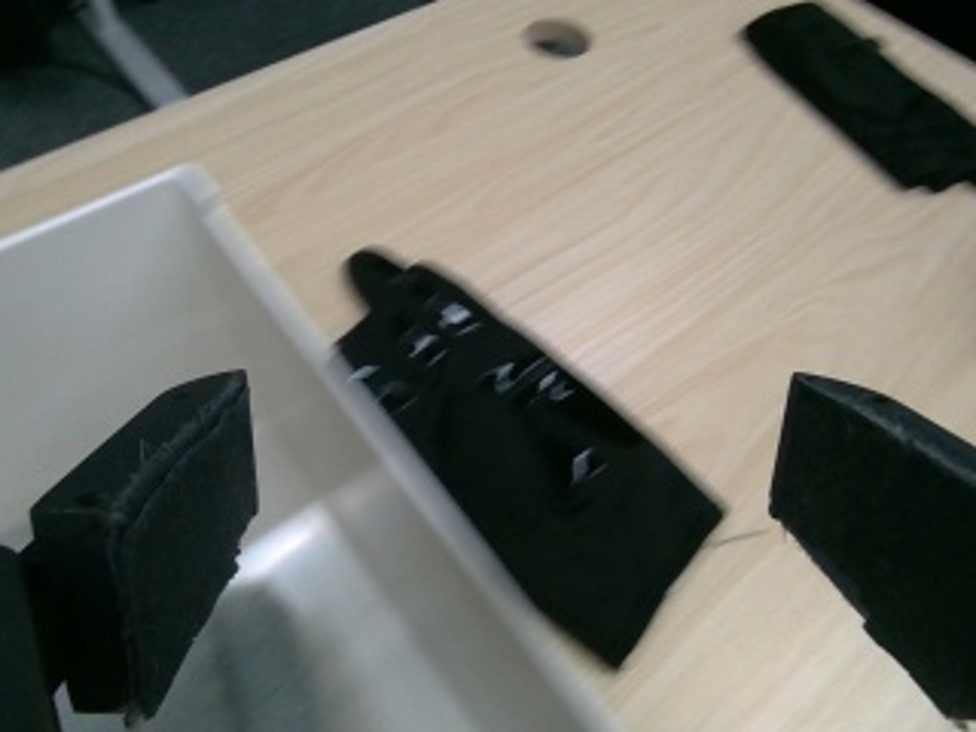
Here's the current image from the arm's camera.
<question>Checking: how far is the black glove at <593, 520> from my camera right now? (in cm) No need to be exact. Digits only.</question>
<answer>28</answer>
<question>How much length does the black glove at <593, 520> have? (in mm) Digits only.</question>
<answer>182</answer>
